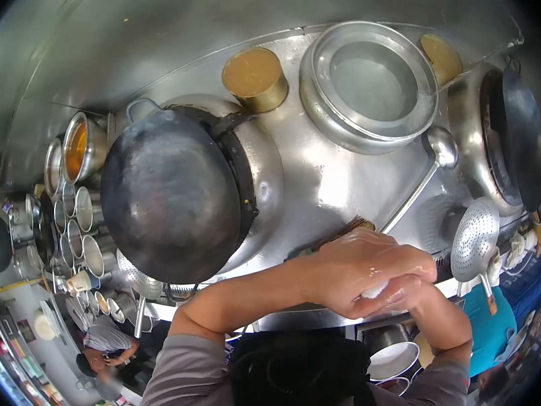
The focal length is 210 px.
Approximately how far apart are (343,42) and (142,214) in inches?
29.75

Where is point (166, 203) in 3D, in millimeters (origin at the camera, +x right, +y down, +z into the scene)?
(-316, 1, 576)

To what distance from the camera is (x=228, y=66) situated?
1.503 feet

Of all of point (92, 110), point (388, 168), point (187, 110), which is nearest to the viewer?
point (187, 110)

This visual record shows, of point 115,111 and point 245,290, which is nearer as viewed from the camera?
point 245,290

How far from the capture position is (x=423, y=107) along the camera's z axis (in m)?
0.36

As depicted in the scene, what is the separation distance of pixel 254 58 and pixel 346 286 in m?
0.54

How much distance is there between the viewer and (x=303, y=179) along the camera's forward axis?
575 mm

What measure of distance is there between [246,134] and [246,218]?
202 millimetres

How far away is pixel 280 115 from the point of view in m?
0.58

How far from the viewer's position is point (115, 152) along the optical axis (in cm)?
46.6

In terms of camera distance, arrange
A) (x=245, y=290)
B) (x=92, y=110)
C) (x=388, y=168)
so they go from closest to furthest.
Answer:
(x=245, y=290)
(x=388, y=168)
(x=92, y=110)

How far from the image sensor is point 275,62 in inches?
17.21

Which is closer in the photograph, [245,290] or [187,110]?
[245,290]

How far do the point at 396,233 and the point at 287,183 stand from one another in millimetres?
348

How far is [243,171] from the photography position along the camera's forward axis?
0.47 m

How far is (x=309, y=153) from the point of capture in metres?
1.20

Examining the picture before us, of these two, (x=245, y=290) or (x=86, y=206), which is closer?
(x=245, y=290)

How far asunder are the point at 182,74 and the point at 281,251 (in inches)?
28.02

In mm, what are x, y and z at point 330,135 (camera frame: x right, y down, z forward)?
(158, -176, 509)

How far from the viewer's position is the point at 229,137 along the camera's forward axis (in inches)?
18.15

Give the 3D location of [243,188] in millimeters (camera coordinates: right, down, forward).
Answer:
(-63, -34, 477)

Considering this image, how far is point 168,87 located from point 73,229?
2.630 feet
